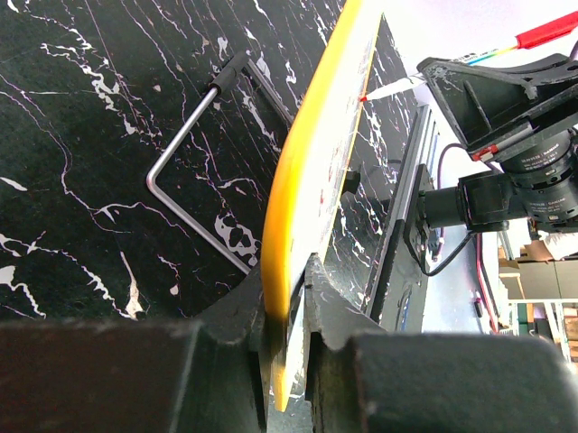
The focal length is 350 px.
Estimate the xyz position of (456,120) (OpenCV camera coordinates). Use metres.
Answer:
(0.145, -0.087, 0.306)

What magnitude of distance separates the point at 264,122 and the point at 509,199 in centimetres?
37.7

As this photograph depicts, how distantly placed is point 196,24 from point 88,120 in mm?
121

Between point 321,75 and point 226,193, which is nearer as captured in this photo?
point 321,75

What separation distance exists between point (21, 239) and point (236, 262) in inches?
5.03

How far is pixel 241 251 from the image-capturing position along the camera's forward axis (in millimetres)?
256

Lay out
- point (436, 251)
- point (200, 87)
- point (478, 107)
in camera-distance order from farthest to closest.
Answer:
point (436, 251), point (478, 107), point (200, 87)

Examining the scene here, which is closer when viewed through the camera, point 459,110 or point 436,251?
point 459,110

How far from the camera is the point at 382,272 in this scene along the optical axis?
1.498ft

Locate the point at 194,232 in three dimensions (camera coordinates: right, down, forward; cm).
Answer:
(-6.1, 0.8, 22.5)

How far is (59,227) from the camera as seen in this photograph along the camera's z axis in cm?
16.4

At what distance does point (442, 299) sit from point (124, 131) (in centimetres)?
58.4

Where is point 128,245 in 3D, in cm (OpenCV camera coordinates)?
(-8.8, 1.4, 19.0)

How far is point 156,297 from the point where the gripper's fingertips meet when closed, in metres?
0.092

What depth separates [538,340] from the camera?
0.035 metres

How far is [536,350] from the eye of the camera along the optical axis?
0.110 feet

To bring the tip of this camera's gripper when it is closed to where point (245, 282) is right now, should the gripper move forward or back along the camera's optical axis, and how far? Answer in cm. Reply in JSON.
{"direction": "back", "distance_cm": 3.1}

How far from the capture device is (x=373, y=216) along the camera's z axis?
1.476 feet

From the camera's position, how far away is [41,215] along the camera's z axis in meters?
0.159

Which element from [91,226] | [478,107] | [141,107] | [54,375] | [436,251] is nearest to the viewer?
[54,375]

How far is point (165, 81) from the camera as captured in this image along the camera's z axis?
0.740ft

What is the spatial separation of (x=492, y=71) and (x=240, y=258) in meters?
0.251

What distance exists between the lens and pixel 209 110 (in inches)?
9.91

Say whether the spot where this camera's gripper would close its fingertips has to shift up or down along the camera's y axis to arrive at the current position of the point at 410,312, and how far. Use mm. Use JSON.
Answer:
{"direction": "down", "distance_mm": 110}

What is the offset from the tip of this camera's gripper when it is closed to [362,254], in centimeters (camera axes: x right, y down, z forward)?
(8.5, 2.1, 25.8)

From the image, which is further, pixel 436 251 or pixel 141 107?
pixel 436 251

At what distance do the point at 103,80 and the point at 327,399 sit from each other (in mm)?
202
